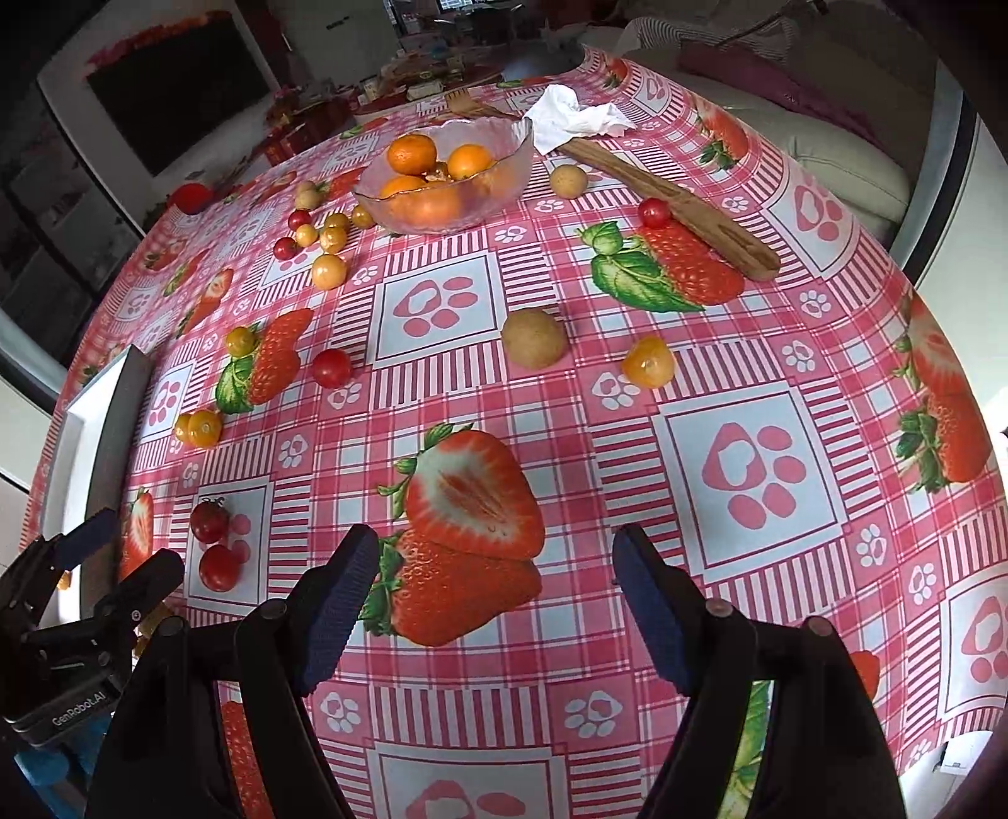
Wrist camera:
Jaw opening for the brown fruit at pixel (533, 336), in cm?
2.6

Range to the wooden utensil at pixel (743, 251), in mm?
163

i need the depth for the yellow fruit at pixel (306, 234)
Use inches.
10.5

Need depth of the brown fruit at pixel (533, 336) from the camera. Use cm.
15.1

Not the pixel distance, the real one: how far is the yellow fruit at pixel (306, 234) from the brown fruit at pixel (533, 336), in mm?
244

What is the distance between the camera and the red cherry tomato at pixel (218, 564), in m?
0.142

